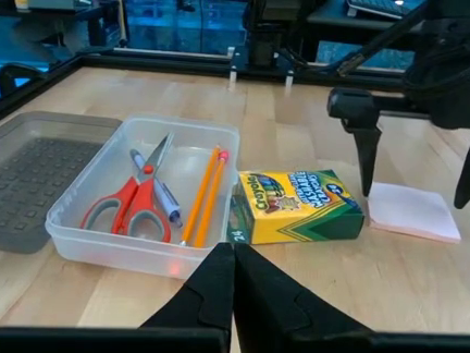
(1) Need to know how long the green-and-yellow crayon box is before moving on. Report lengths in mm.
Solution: 111
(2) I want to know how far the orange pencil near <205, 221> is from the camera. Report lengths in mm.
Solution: 306
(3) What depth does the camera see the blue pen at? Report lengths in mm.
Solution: 315
